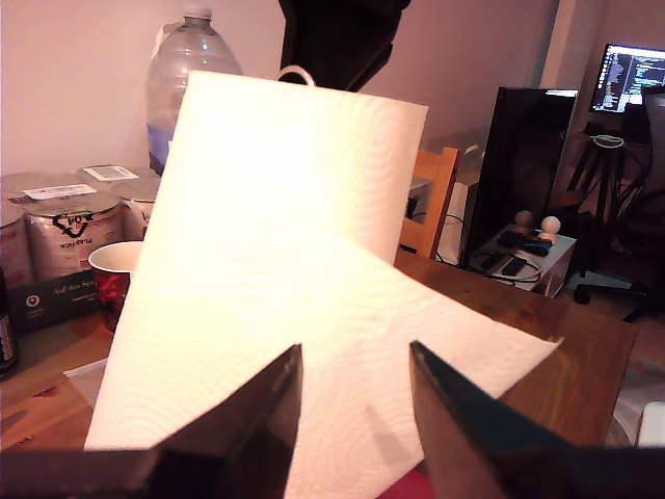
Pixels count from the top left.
Q: Where along the depth axis is the spot at pixel x=607, y=43, counting from the camera, in feet? Format: JSON
A: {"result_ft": 8.0}
Q: At what distance from the camera does the spot at pixel x=632, y=164 appear, in feet? Format: JSON
A: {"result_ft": 7.2}
Q: The spot at pixel x=611, y=180 farther than the spot at pixel x=427, y=259 by, in feet? Format: JSON
A: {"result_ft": 4.7}
Q: Am I right that the spot at pixel x=499, y=236 is closer to the camera than the spot at pixel x=71, y=252, or not? Format: JSON
A: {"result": false}
